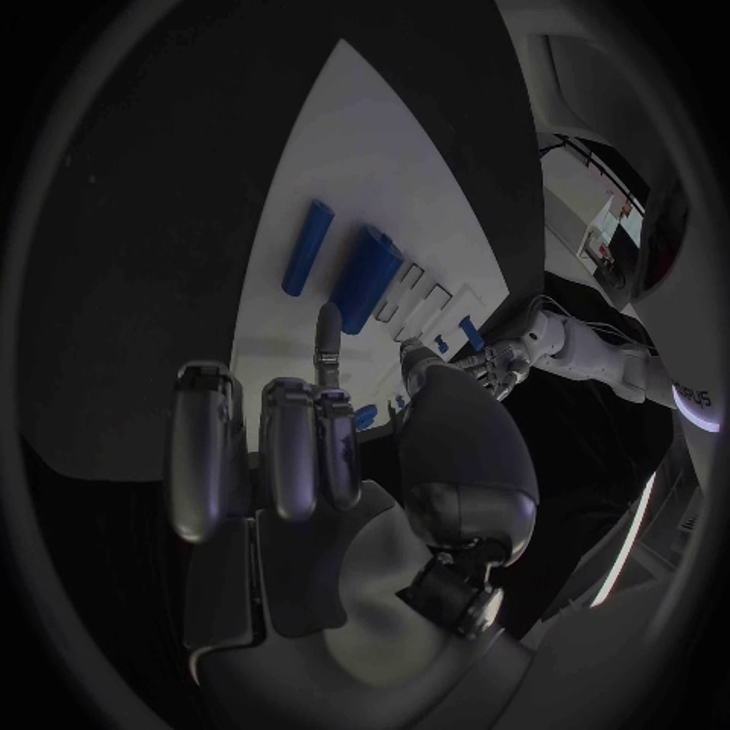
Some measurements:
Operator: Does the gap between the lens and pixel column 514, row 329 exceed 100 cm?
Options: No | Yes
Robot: No
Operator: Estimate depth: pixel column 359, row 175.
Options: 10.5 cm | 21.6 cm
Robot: 10.5 cm
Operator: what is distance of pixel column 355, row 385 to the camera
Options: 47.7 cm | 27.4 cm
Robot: 27.4 cm
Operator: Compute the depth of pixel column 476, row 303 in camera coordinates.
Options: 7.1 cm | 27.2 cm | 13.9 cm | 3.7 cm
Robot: 27.2 cm
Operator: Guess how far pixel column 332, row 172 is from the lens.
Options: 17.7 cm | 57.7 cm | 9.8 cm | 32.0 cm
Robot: 9.8 cm
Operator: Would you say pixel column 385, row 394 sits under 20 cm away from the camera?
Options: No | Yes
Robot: No
